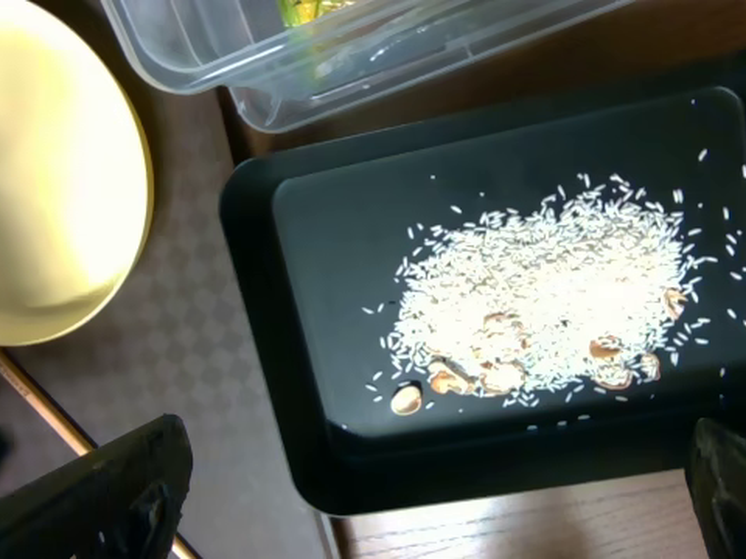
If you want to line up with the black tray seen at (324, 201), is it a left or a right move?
left

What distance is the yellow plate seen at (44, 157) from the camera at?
27.5 cm

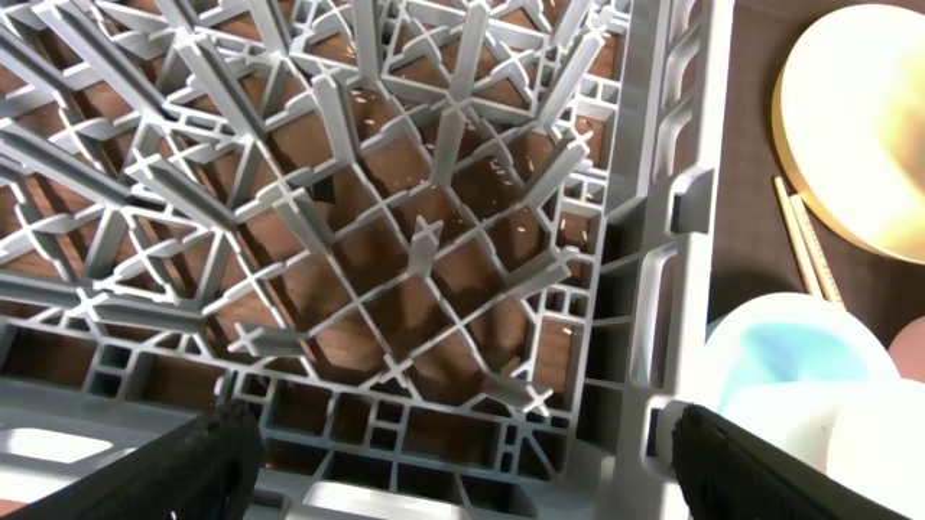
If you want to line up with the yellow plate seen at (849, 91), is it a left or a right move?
right

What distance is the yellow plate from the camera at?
31.7 cm

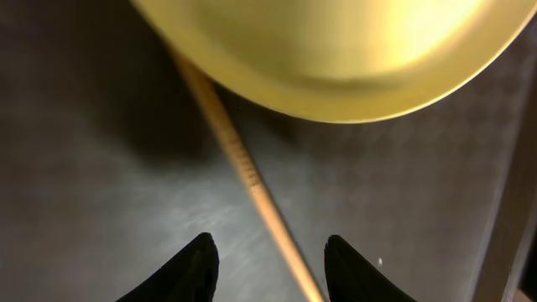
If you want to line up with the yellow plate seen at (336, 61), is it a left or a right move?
right

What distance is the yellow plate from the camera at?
11.9 cm

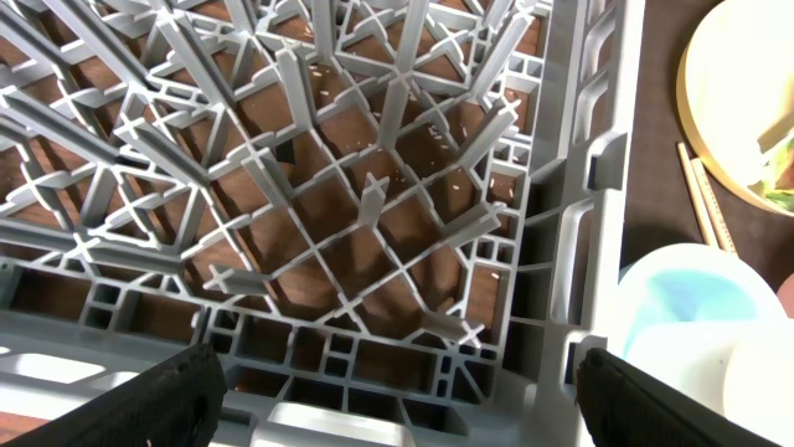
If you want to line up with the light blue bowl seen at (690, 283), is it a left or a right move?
right

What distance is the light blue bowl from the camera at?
24.0 cm

